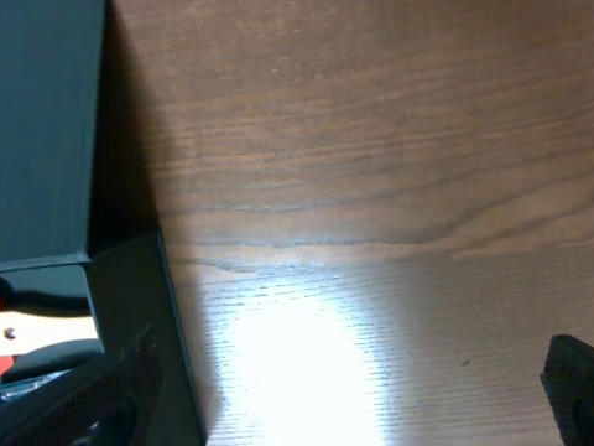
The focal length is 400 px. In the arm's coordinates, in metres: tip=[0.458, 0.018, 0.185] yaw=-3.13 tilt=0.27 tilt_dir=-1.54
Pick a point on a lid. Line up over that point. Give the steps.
Lid: pixel (27, 41)
Where the gripper would land: (353, 227)
Gap right in the picture ≈ -0.207 m
Gap up in the picture ≈ 0.122 m
Picture right, in the arm's axes = (cos(yaw), sin(yaw)) = (cos(-3.13), sin(-3.13)) = (-1.000, -0.012)
Picture up, in the arm's axes = (-sin(yaw), cos(yaw)) = (0.012, -1.000)
Move = gap right · picture right + gap up · picture up = -0.207 · (-1.000, -0.012) + 0.122 · (0.012, -1.000) = (0.208, -0.120) m
New position = tip + move = (0.458, 0.018) + (0.208, -0.120) = (0.666, -0.102) m
Length of the move = √(0.208² + (-0.120)²) = 0.240 m
Lined up to begin with (within 0.02 m)? 0.240 ≥ 0.02, so no
